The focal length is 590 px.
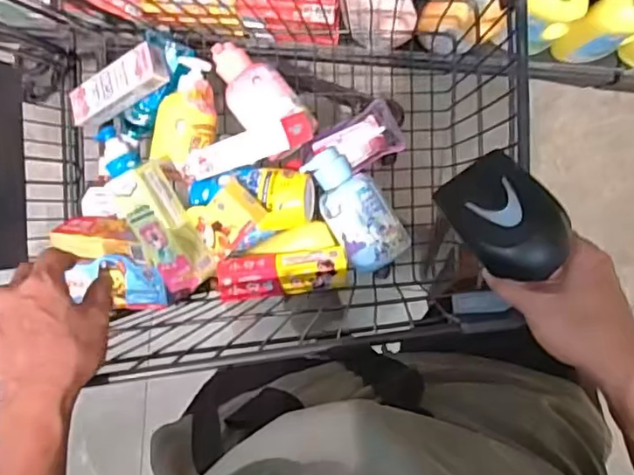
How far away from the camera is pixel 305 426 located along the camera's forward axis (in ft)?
1.26

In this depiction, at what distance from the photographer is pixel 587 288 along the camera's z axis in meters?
0.41

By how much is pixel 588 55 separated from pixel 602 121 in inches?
8.39

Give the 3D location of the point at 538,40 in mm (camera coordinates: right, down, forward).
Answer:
(377, -336, 1018)

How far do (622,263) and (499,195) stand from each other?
97.8cm

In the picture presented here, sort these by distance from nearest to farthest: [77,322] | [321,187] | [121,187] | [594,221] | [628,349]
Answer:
1. [628,349]
2. [77,322]
3. [121,187]
4. [321,187]
5. [594,221]

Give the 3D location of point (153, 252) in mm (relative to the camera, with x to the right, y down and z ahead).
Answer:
(-203, 19, 728)

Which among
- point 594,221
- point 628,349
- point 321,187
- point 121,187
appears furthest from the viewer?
point 594,221

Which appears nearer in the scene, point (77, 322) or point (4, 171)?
point (77, 322)

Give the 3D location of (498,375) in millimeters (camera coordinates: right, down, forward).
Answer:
(152, 116, 502)

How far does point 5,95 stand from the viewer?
707 mm

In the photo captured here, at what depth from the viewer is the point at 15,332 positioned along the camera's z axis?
41.9cm

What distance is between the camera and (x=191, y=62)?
80.4 centimetres

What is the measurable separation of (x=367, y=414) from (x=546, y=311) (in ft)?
0.52

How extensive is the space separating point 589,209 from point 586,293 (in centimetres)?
93.6

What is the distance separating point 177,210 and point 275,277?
14.7cm

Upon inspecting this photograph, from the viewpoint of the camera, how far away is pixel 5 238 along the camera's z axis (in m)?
0.70

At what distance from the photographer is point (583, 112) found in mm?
1226

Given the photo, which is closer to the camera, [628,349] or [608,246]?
[628,349]

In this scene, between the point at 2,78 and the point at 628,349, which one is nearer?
the point at 628,349

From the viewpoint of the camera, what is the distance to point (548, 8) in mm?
946

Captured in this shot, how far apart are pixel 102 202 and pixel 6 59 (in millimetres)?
216

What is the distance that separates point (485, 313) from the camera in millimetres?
520
